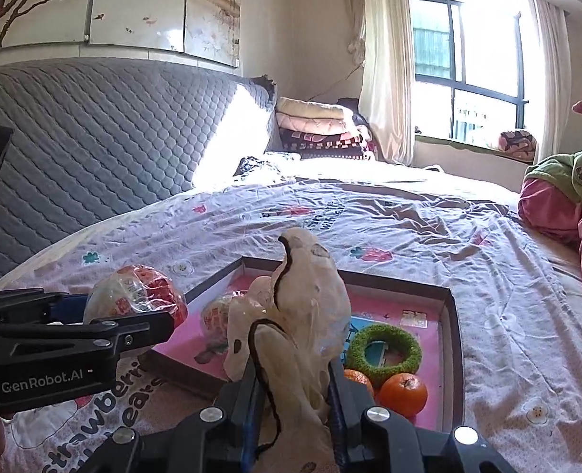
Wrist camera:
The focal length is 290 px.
Depth-wise, which is further back, the spot at pixel [339, 33] or the spot at pixel [143, 184]?
the spot at pixel [339, 33]
Depth-wise, which is further back, the spot at pixel [502, 74] or the spot at pixel [460, 354]?
the spot at pixel [502, 74]
Depth-wise, which is further back, the spot at pixel [402, 151] or the spot at pixel [307, 216]?
the spot at pixel [402, 151]
Can you tell how far the spot at pixel [199, 362] is from the camera?
0.258 metres
Now find how far the spot at pixel [502, 74] is from the spot at pixel [460, 354].
3.877 metres
